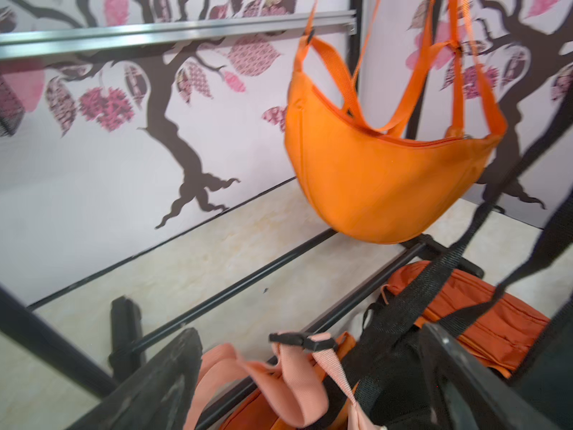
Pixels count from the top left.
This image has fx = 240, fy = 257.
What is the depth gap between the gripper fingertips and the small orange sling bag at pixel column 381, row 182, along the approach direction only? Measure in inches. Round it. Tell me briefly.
Close to 10 in.
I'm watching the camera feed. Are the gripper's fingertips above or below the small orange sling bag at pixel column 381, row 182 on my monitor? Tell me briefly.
In the 2D image, the gripper's fingertips are below the small orange sling bag at pixel column 381, row 182.
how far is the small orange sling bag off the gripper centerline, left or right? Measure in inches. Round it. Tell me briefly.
4 in to the right, more or less.
